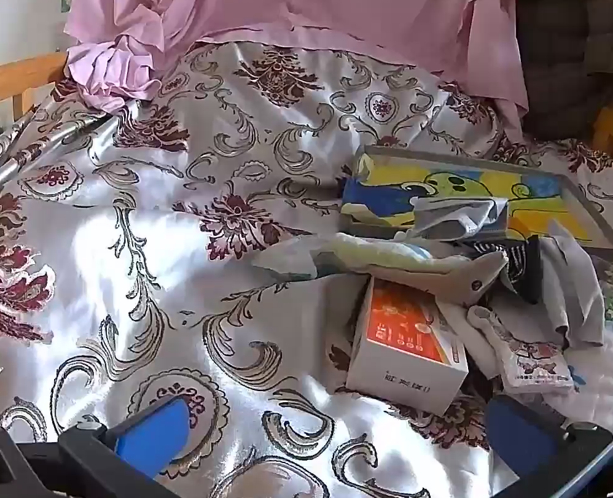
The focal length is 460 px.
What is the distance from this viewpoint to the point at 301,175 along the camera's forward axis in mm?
664

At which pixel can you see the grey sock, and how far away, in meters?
(575,295), 0.311 meters

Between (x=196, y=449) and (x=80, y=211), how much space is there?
0.209 m

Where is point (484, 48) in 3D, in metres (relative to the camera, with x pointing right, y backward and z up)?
(0.370, -0.862, 0.437)

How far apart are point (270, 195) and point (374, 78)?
0.383 metres

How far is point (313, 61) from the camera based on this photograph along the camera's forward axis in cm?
84.4

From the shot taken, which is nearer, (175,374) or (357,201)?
(175,374)

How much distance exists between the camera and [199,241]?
0.408 metres

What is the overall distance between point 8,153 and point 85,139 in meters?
0.155

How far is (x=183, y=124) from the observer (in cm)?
69.5

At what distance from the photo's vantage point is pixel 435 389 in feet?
0.982

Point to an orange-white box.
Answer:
(409, 348)

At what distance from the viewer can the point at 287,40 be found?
2.862ft

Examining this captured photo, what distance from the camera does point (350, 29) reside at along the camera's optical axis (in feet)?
3.520

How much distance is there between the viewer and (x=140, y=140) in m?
0.639

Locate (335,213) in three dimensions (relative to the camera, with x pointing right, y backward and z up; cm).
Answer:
(3.8, -59.6, 4.6)

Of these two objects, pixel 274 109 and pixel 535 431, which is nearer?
pixel 535 431

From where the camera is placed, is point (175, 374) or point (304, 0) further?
point (304, 0)

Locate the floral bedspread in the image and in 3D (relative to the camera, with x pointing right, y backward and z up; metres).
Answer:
(86, 246), at (-0.166, -0.320, 0.005)

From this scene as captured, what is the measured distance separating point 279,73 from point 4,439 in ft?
2.708
